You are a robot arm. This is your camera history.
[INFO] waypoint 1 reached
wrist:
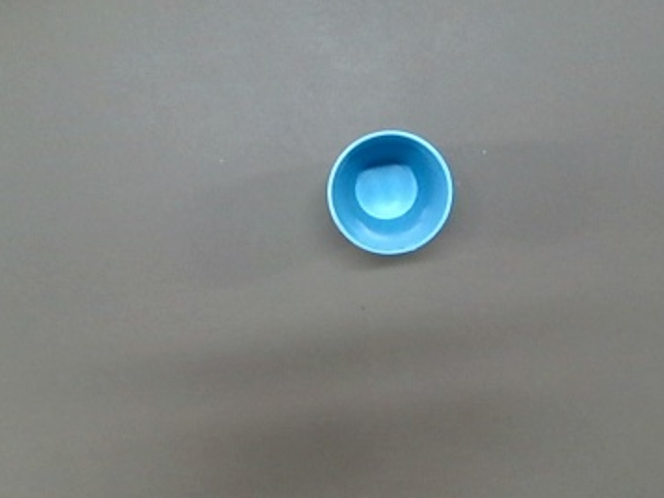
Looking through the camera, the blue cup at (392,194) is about 57 centimeters away.
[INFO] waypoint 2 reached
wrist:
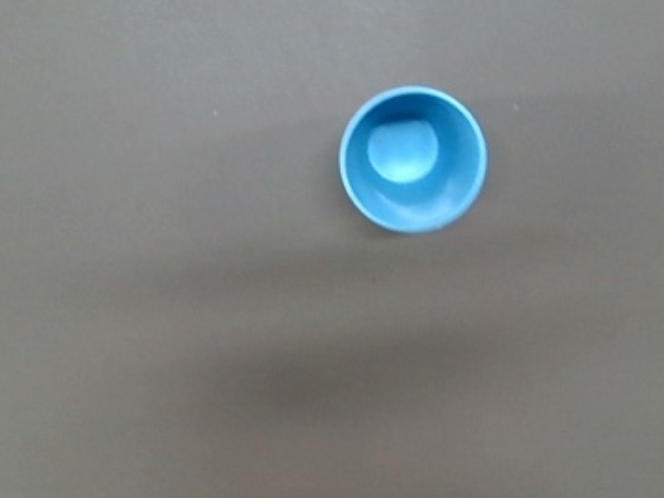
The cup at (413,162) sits 49 centimeters from the camera.
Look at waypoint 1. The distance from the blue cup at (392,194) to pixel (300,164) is 8 centimeters.
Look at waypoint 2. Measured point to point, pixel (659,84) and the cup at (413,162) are 17 centimeters apart.
